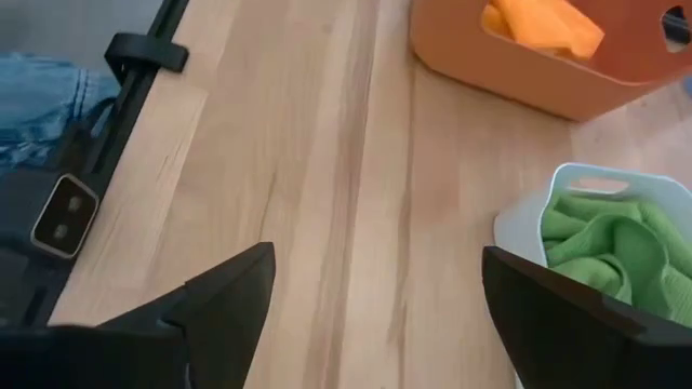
the white bin at (660, 189) left or right of hand = right
the orange towel at (546, 25) alignment move from the tool axis (cm) = right: 18.3, up: 9.3
sideways offset of the green towel at (619, 249) from fingertips (cm) = right: 18.0
